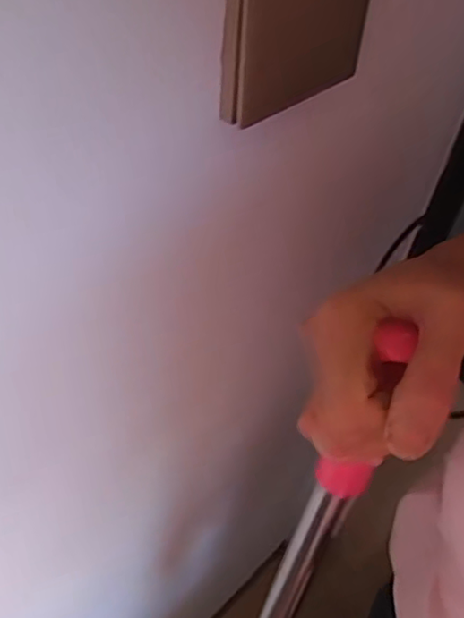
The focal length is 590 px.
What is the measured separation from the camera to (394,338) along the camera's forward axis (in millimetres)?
274

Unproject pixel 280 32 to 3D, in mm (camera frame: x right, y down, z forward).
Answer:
(22, -122, 257)

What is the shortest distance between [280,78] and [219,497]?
0.711 m

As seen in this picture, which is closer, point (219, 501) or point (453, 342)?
point (453, 342)

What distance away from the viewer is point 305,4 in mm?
257

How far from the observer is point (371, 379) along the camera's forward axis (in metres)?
0.260

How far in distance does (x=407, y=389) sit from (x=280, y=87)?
14.8cm

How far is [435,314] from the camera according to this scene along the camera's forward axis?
10.14 inches

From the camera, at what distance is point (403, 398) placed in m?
0.255

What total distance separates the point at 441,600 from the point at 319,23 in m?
0.370

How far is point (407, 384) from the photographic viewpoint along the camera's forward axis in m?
0.256

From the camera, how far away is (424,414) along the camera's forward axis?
0.826 feet

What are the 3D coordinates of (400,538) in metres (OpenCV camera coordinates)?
(0.137, 0.187, 0.506)

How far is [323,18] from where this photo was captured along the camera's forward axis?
0.269 m

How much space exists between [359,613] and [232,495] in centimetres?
27.3

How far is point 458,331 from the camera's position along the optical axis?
0.255 metres

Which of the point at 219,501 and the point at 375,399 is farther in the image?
the point at 219,501

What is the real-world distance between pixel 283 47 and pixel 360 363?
0.475 feet

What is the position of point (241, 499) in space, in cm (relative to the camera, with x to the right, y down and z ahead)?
(1.3, 28.4, 91.0)
